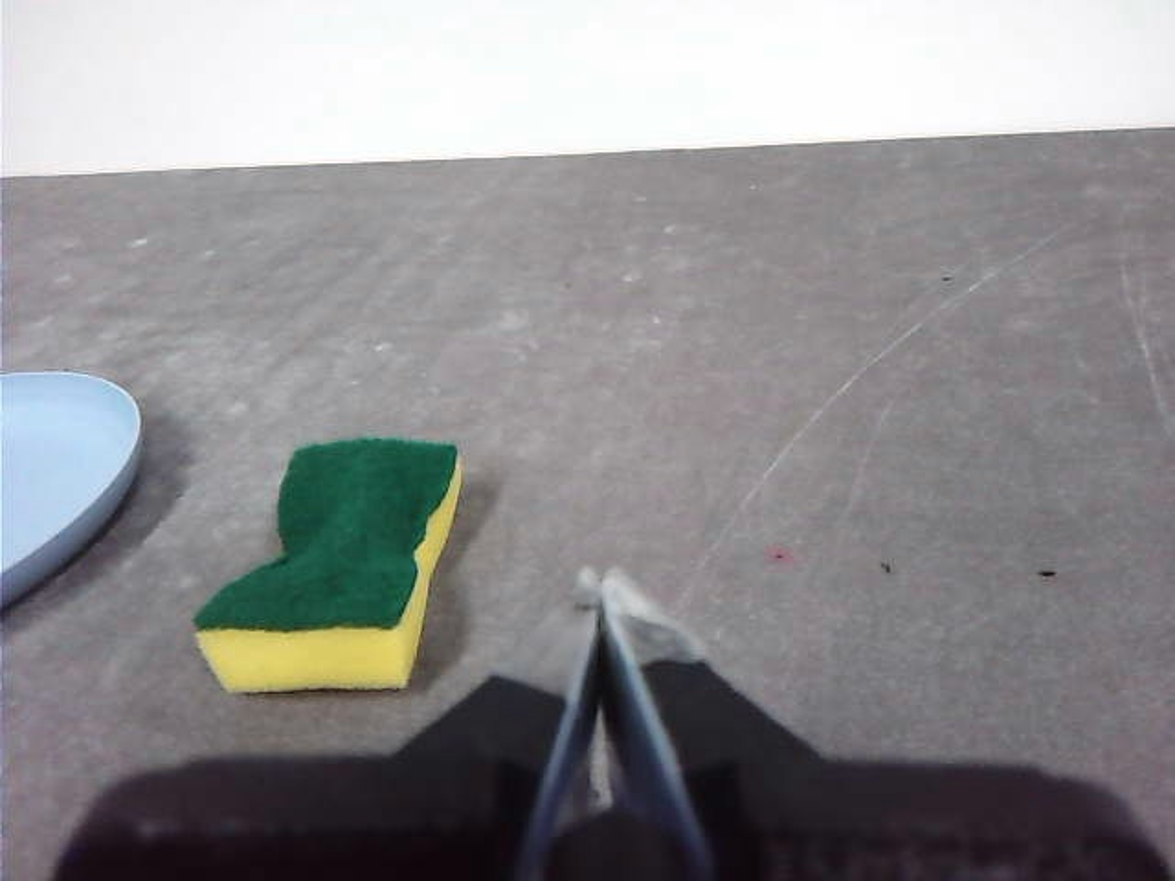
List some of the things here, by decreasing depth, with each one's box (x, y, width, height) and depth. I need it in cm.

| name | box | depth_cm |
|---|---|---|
| light blue plate | [0, 373, 141, 233] | 40.6 |
| green and yellow sponge | [195, 439, 266, 253] | 29.1 |

